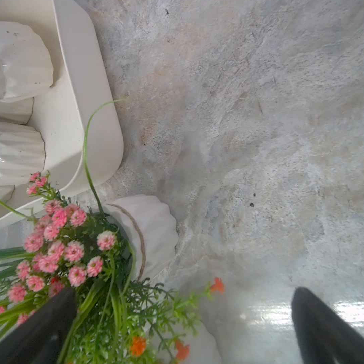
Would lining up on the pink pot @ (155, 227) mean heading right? No
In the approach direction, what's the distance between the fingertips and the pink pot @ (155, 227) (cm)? 13.0 centimetres
